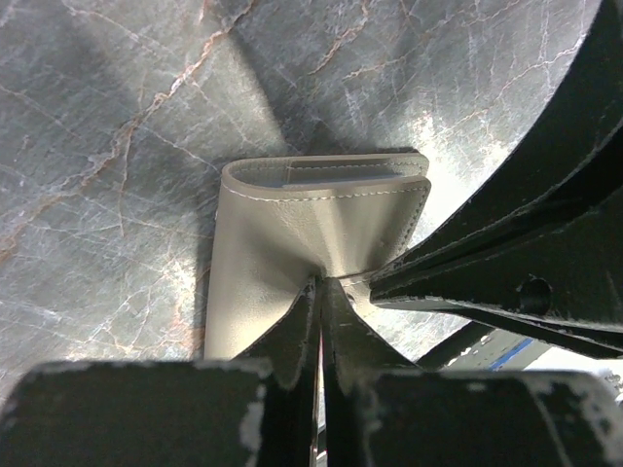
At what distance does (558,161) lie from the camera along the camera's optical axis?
0.080 metres

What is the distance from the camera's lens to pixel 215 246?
136 mm

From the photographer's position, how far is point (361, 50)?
12.1 centimetres

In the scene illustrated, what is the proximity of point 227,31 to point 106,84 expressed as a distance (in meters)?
0.031

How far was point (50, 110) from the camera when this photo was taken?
0.095 m

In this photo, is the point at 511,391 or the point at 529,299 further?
the point at 529,299

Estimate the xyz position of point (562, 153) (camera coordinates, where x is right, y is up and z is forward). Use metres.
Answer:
(0.048, 0.015, 0.078)

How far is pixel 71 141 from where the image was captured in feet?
0.332

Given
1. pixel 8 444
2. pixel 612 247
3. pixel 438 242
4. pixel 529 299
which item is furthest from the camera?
pixel 438 242

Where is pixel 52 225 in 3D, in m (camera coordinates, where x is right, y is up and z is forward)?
(-0.067, 0.002, 0.111)

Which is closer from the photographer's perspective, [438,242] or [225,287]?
[438,242]

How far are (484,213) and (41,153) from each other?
0.107 meters

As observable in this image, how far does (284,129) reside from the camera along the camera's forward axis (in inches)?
4.93

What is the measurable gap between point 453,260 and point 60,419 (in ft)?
0.332

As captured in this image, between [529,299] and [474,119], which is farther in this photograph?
[474,119]

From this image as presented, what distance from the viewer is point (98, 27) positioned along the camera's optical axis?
91 millimetres

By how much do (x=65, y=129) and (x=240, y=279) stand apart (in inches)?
2.53

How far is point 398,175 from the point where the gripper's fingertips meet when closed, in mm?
49

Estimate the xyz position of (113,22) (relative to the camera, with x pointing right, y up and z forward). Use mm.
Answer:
(-42, 45, 91)

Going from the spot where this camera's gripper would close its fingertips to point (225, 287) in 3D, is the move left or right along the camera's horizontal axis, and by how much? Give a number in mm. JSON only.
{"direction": "left", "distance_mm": 32}

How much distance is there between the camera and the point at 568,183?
76 mm

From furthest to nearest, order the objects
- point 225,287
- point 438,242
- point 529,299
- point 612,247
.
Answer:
1. point 225,287
2. point 438,242
3. point 529,299
4. point 612,247

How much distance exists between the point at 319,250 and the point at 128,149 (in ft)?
0.209

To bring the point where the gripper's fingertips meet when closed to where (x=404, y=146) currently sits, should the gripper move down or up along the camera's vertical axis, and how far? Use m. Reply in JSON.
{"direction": "up", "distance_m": 0.050}

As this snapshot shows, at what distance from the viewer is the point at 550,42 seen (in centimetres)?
15.5

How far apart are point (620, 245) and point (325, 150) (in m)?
0.091

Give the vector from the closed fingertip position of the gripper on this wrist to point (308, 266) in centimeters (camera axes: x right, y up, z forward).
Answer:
(-0.5, 0.8, -0.7)
